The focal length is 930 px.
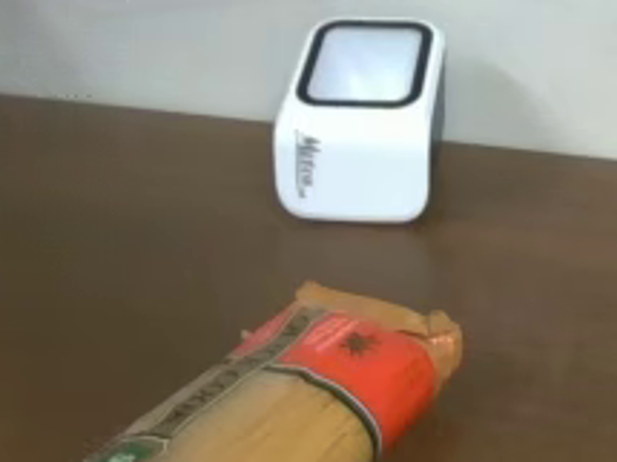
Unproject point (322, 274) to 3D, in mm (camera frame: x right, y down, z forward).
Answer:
(10, 24, 523)

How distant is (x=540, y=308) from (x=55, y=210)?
0.319 m

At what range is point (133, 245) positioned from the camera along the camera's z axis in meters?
0.575

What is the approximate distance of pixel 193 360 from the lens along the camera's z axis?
45.9 cm

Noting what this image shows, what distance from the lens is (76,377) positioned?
456 millimetres

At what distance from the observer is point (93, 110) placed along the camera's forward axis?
0.801m

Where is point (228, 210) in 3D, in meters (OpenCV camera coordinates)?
(-0.047, -0.012, 0.607)

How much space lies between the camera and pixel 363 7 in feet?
2.227

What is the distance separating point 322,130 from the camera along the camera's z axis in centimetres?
56.5

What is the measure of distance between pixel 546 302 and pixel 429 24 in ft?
0.779

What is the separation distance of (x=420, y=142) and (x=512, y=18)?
14.1 cm

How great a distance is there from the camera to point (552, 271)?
50.5 centimetres

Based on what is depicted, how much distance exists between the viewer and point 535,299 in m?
0.481

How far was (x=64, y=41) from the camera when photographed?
0.804 meters

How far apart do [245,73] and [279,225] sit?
0.658 ft

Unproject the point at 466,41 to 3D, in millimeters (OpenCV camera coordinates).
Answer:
(113, -134, 655)

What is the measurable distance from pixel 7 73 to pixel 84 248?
32.5cm

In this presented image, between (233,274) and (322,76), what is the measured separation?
0.148m
